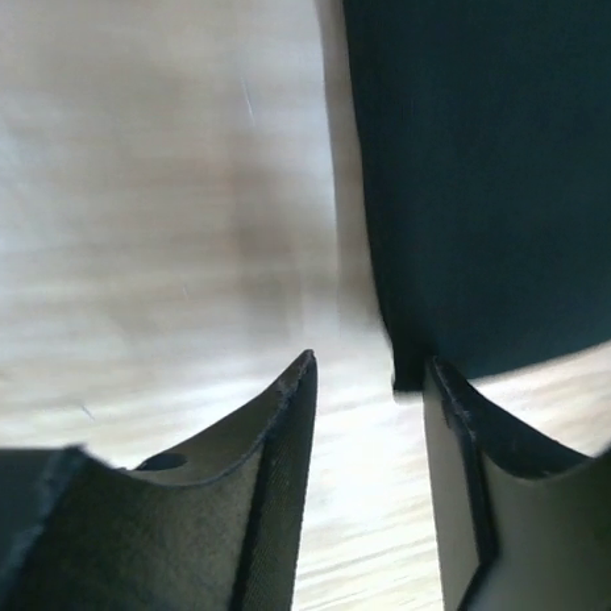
| gap fingertips the black cloth near column 584, row 144 | 3.6 inches |
